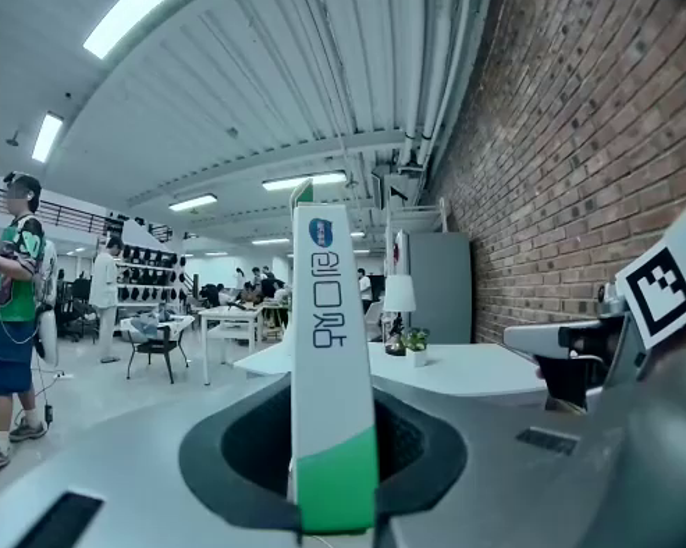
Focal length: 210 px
the surface at (177, 188) distance from lens ... 2.74 m
additional distance the surface at (244, 164) beyond the surface at (433, 213) ... 0.37 m
the surface at (457, 349) z-depth ... 0.97 m
sensor-to-surface at (479, 269) distance ... 1.55 m
distance between the surface at (244, 164) and the surface at (457, 349) ... 3.11 m
nearest to cam (the surface at (156, 372)|the surface at (238, 180)) ... the surface at (156, 372)
range the surface at (479, 269) to the surface at (433, 213) ... 0.86 m
straight-line distance the surface at (177, 188) to the surface at (156, 372) ... 2.88 m
